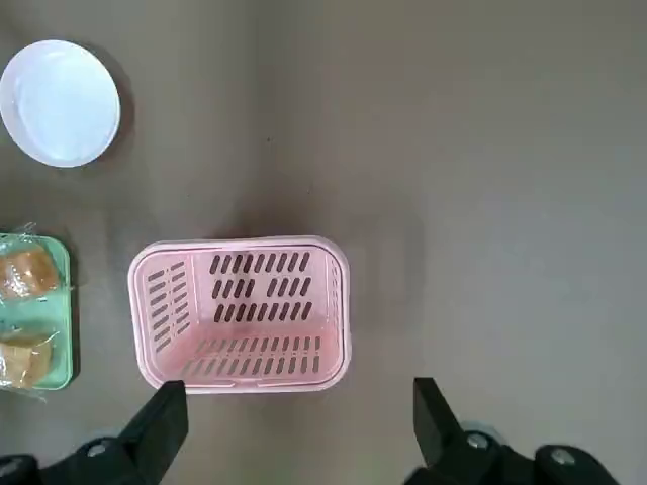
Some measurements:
Prompt: I'm wondering whether the pink basket is less wide than 50 centimetres.
Response: Yes.

Prompt: How big is the pink basket along its longest side in centimetres?
Response: 27.4 centimetres.

Prompt: Let me know the depth of the pink basket. Give it in centimetres.
Response: 64.5 centimetres.

